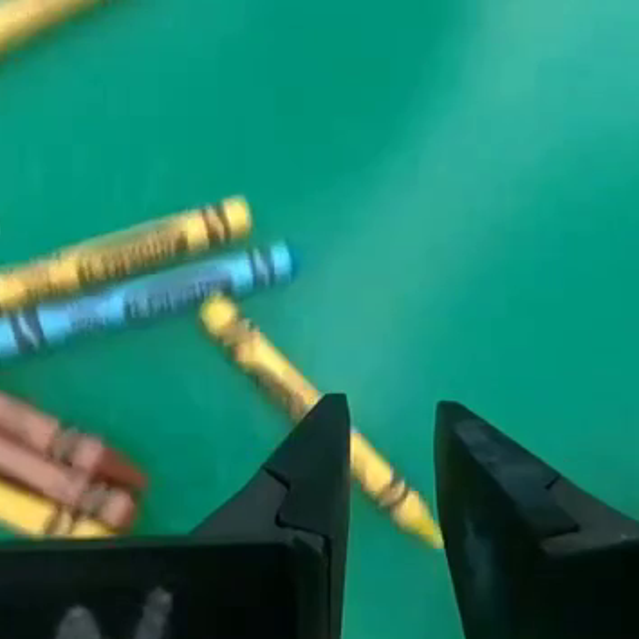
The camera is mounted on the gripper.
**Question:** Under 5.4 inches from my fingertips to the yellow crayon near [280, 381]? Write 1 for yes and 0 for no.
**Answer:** 1

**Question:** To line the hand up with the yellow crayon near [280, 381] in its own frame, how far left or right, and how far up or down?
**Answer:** left 1.1 inches / down 0.9 inches

